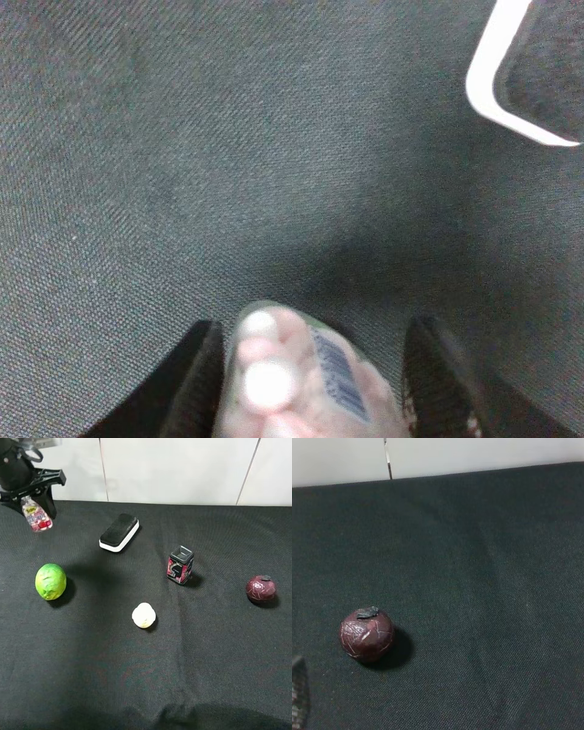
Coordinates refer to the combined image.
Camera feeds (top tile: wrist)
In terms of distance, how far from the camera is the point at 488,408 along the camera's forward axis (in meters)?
0.085

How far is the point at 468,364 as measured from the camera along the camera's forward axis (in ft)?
0.321

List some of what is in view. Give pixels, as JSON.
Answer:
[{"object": "bottle", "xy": [301, 374]}]

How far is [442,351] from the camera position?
10.2cm

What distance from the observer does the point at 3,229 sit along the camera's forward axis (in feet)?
0.674

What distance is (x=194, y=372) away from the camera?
0.097 metres

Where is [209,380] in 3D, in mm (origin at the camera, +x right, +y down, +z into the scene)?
(-17, 30, 105)

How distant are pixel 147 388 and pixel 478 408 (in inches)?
2.08

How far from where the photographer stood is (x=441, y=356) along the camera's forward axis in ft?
0.327

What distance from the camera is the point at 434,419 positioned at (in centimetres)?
10.2

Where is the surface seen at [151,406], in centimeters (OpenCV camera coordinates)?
(-2.3, 2.9, 8.6)

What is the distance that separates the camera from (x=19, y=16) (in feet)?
0.647

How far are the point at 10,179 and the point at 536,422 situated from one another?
18.9 cm
